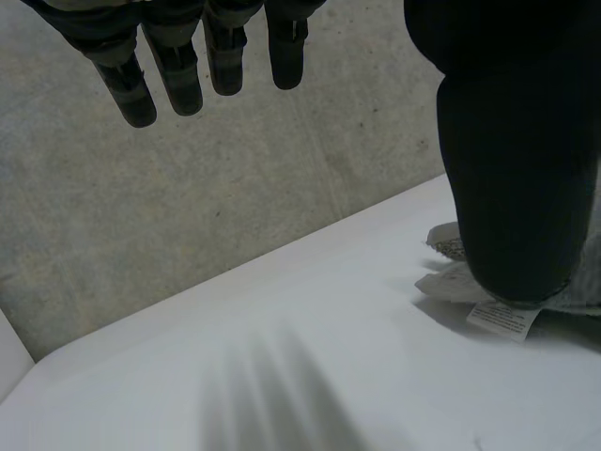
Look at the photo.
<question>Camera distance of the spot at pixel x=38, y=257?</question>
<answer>57.7 cm</answer>
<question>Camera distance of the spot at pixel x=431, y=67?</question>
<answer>72.2 cm</answer>
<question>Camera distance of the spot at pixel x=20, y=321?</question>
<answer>57.8 cm</answer>
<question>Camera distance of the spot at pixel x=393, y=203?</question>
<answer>68.8 cm</answer>
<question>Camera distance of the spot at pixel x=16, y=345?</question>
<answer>55.5 cm</answer>
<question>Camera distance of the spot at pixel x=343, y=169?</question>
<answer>69.8 cm</answer>
